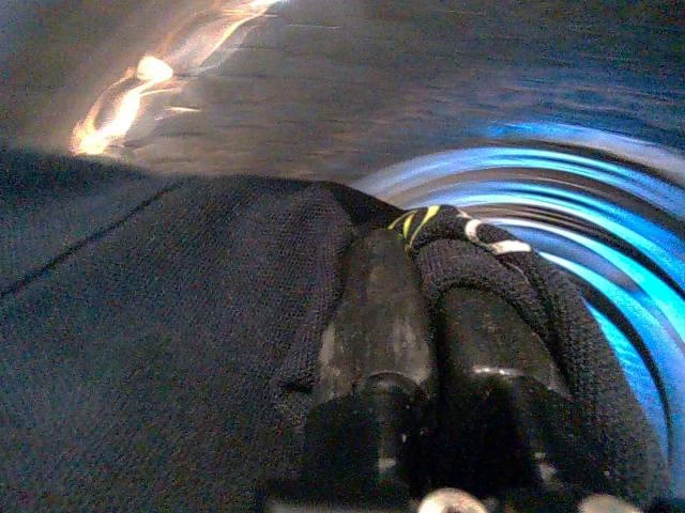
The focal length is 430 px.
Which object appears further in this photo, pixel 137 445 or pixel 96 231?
pixel 96 231

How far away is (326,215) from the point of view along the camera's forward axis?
0.099 metres

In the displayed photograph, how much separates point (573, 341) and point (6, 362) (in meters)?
0.099

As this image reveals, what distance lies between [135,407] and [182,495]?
0.64 inches

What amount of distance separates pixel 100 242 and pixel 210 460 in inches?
2.09

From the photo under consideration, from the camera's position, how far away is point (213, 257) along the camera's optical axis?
3.79 inches

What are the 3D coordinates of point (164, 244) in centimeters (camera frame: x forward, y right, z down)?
(9.6, -4.0, -0.2)

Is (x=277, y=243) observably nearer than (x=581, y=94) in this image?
Yes

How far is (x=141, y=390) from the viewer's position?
0.075m

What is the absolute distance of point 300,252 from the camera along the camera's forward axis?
9.7cm

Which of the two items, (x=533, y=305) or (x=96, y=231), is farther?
(x=96, y=231)

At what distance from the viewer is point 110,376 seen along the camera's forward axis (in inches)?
2.99

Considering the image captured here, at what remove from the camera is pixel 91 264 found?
0.091 m

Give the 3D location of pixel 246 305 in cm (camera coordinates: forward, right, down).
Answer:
(9.0, -2.0, 1.1)

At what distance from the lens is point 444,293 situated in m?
0.070

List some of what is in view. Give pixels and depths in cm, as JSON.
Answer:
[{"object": "dark garment", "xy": [162, 354], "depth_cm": 8.0}]

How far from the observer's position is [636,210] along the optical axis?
44.7cm
